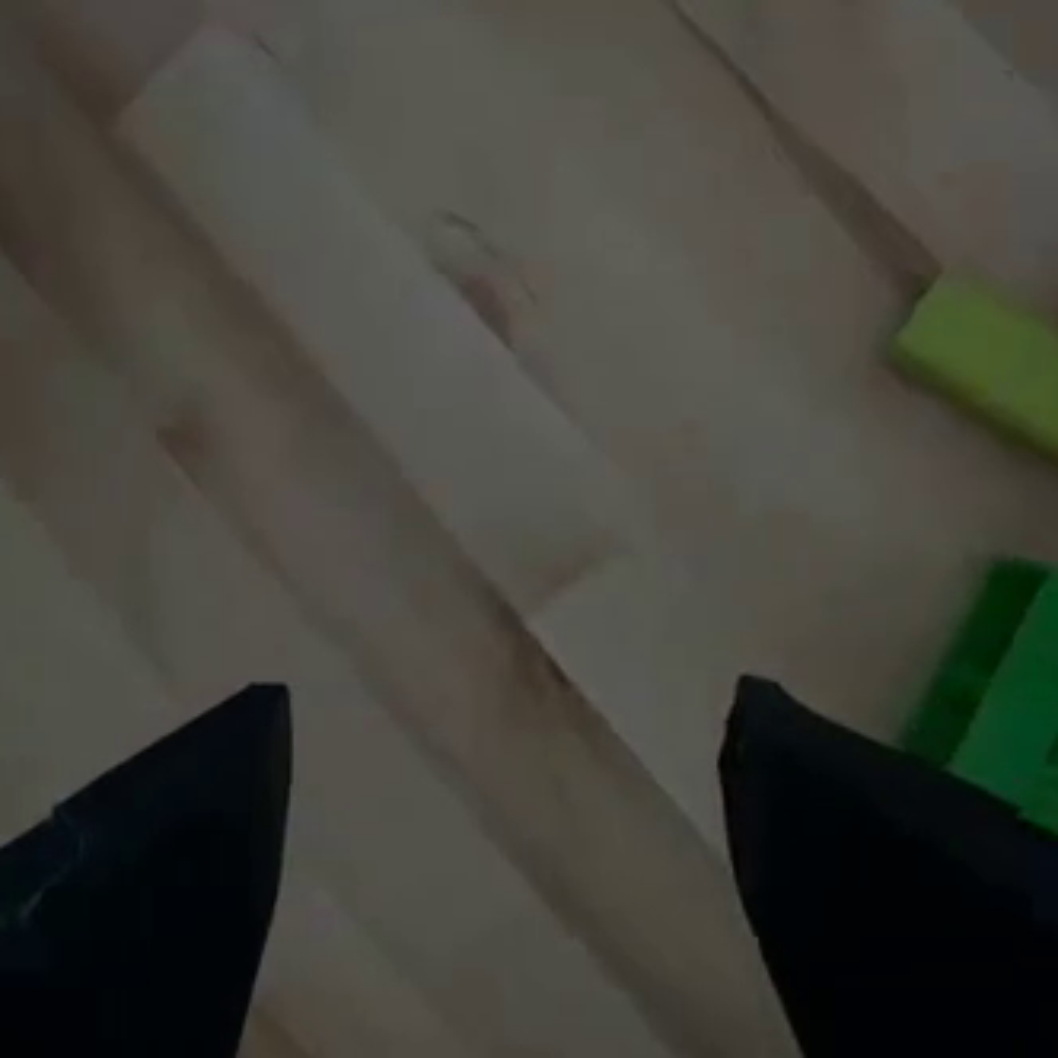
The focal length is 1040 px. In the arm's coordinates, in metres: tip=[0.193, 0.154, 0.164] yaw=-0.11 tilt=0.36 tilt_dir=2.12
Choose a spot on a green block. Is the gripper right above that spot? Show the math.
Green block: pixel (999, 361)
Going straight down, the gripper lands at: (598, 567)
Offset right in the image ≈ 0.093 m
Offset up in the image ≈ 0.053 m
Image right, in the arm's axes = (cos(yaw), sin(yaw)) = (cos(-0.11), sin(-0.11)) = (0.994, -0.110)
Image up, in the arm's axes = (-sin(yaw), cos(yaw)) = (0.110, 0.994)
Move = offset right * image right + offset up * image up = 0.093 * (0.994, -0.110) + 0.053 * (0.110, 0.994) = (0.098, 0.042) m
Goal = tip + move = (0.193, 0.154) + (0.098, 0.042) = (0.291, 0.196) m
Distance to move = sqrt(0.098^2 + 0.042^2) = 0.107 m
Lined up (within 0.02 m)? 0.107 >= 0.02, so no
